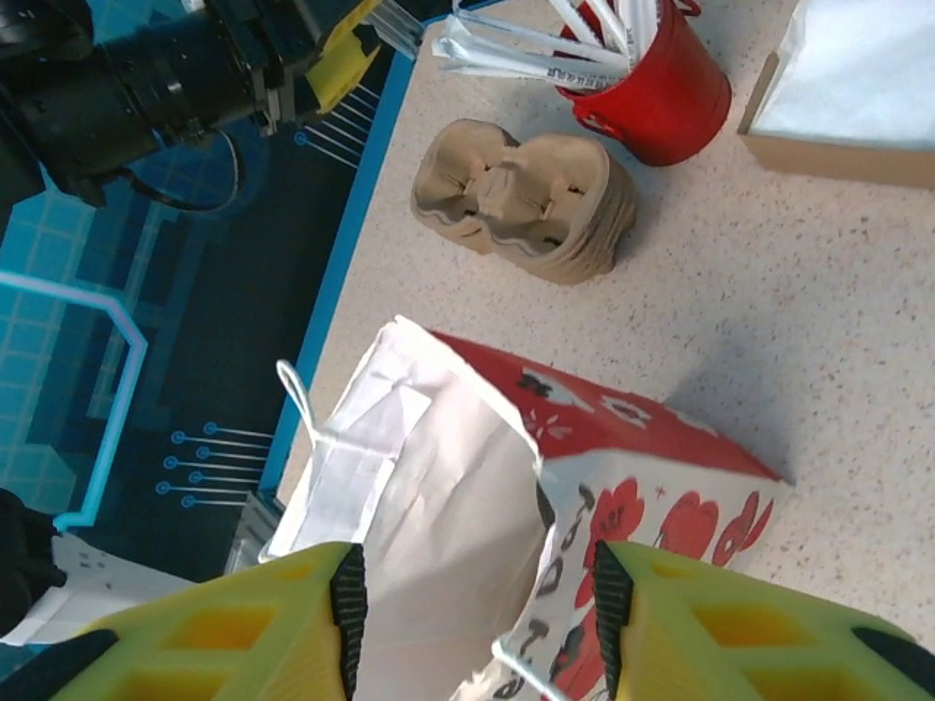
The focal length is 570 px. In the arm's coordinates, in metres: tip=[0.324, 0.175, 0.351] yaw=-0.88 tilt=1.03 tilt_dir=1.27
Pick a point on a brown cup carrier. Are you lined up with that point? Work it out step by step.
Brown cup carrier: at (547, 203)
Where the gripper would land if lowered vertically: (875, 555)
Error right in the picture ~ -0.172 m
Error up in the picture ~ 0.290 m
Picture right, in the arm's axes = (cos(yaw), sin(yaw)) = (cos(-0.88), sin(-0.88)) = (0.637, -0.771)
Picture up, in the arm's axes = (-sin(yaw), cos(yaw)) = (0.771, 0.637)
Move = error right * picture right + error up * picture up = -0.172 * (0.637, -0.771) + 0.290 * (0.771, 0.637) = (0.114, 0.317) m
New position = tip + move = (0.324, 0.175) + (0.114, 0.317) = (0.438, 0.492) m
Length of the move = sqrt(0.114**2 + 0.317**2) = 0.337 m
Lined up (within 0.02 m)? 0.337 >= 0.02, so no
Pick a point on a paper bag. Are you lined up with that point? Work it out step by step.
Paper bag: at (420, 473)
Where the gripper would land if lowered vertically: (875, 555)
Error right in the picture ~ -0.179 m
Error up in the picture ~ 0.047 m
Picture right, in the arm's axes = (cos(yaw), sin(yaw)) = (cos(-0.88), sin(-0.88)) = (0.637, -0.771)
Picture up, in the arm's axes = (-sin(yaw), cos(yaw)) = (0.771, 0.637)
Move = error right * picture right + error up * picture up = -0.179 * (0.637, -0.771) + 0.047 * (0.771, 0.637) = (-0.078, 0.168) m
New position = tip + move = (0.324, 0.175) + (-0.078, 0.168) = (0.246, 0.343) m
Length of the move = sqrt((-0.078)**2 + 0.168**2) = 0.185 m
Lined up (within 0.02 m)? 0.185 >= 0.02, so no
